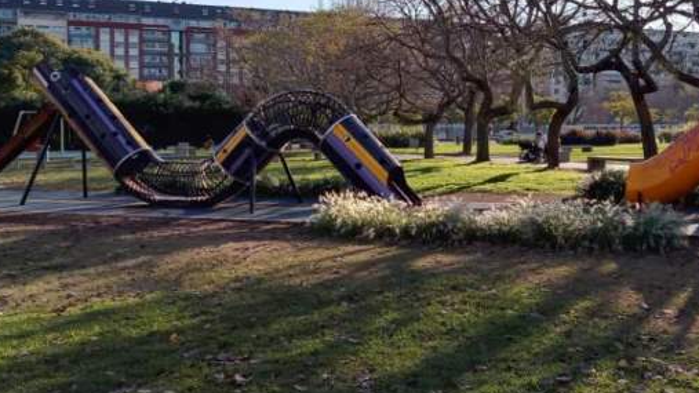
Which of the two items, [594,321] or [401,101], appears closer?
[594,321]

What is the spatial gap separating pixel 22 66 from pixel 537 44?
4429 cm

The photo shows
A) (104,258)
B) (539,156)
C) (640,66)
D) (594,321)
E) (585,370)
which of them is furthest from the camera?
(539,156)

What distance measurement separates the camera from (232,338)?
6.32 metres

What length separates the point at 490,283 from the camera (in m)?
8.11

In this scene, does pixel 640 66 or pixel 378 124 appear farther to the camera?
pixel 378 124

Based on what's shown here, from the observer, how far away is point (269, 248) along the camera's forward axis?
10.6 m

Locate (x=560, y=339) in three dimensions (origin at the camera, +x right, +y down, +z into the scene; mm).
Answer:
(1599, 1085, 6096)

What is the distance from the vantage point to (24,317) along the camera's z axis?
23.2 ft

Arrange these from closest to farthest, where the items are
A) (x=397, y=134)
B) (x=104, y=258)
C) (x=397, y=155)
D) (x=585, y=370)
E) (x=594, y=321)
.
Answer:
1. (x=585, y=370)
2. (x=594, y=321)
3. (x=104, y=258)
4. (x=397, y=155)
5. (x=397, y=134)

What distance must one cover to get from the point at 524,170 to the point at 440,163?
4793mm

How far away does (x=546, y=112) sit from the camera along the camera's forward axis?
204 ft

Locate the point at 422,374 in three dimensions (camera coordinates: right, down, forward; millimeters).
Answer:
(486, 1173, 5386)

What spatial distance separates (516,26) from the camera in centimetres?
2085

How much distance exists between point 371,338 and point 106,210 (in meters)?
10.2

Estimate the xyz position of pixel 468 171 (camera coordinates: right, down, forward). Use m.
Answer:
(3.53, -0.74, 23.90)

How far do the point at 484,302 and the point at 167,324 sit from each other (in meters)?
2.75

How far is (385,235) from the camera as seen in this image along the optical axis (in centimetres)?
1110

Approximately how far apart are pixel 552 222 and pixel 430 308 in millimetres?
3763

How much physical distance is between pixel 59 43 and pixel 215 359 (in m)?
65.8

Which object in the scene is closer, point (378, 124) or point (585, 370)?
point (585, 370)

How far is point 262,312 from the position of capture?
712 centimetres

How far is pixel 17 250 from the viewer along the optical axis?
10.7 metres
